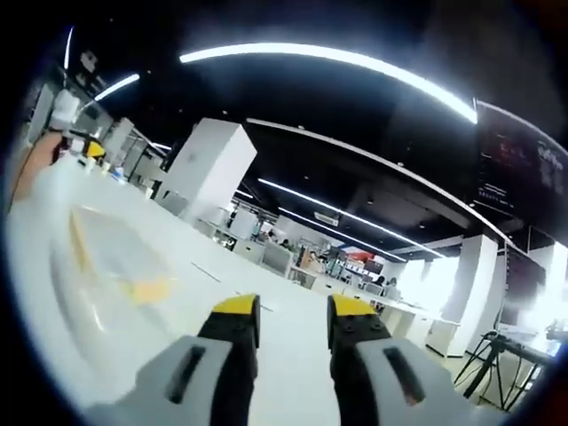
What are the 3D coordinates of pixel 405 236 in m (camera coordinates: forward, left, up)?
(4.810, -3.249, -0.611)

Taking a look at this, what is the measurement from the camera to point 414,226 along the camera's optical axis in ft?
13.58

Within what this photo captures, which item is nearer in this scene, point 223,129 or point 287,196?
point 223,129

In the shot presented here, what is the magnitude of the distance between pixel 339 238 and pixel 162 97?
5904mm

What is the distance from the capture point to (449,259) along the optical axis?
3704mm

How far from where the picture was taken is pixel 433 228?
12.323ft

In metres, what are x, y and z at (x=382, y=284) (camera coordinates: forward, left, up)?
(4.257, -2.294, -1.788)

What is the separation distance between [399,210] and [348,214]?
1.50 metres

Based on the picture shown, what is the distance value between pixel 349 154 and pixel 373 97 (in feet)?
4.14

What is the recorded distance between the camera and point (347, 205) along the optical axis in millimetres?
4744

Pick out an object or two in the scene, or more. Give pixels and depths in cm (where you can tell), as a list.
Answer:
- bench (284,355): 25.3 cm
- tripod (501,364)

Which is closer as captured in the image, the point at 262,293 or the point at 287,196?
the point at 262,293

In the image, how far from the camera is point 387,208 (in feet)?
13.05

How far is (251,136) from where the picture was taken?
3640 mm

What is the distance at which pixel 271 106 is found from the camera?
268.2 cm

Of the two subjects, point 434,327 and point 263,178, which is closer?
point 434,327

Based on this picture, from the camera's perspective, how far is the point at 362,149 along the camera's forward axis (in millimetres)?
2529

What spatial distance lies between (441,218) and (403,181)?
1.53 metres
